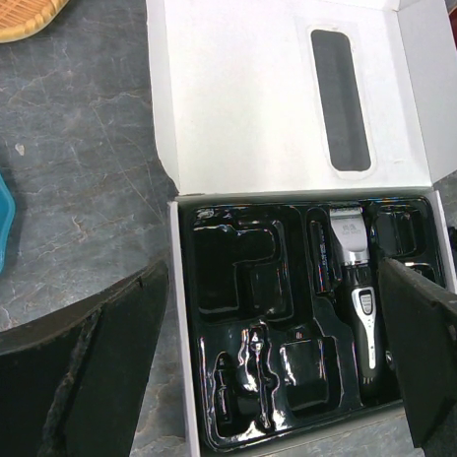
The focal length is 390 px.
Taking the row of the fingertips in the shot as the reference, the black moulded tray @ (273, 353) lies below it.
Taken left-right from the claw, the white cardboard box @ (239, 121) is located 31 mm to the left.
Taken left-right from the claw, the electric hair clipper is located 77 mm to the right.
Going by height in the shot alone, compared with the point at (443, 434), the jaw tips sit higher.
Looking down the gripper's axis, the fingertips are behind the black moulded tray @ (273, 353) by 41 mm.
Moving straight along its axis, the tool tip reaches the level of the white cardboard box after 204 mm.
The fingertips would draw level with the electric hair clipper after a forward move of 92 mm.
